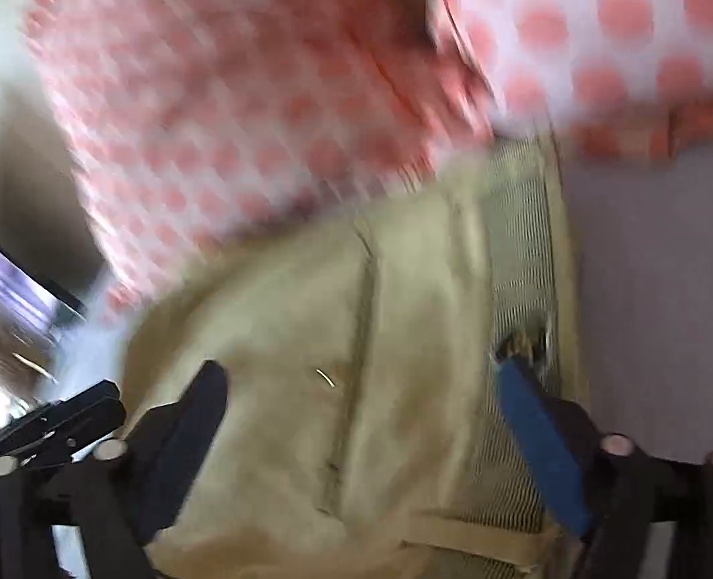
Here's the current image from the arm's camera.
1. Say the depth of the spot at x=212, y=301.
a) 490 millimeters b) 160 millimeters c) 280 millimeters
c
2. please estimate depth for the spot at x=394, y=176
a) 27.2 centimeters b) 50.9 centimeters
a
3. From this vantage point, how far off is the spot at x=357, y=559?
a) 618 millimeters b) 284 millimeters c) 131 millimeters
c
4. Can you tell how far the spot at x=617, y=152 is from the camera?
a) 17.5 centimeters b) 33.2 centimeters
a
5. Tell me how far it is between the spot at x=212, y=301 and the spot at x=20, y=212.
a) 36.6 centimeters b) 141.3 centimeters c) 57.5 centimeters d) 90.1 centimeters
d
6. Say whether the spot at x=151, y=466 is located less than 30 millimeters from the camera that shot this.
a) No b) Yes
a
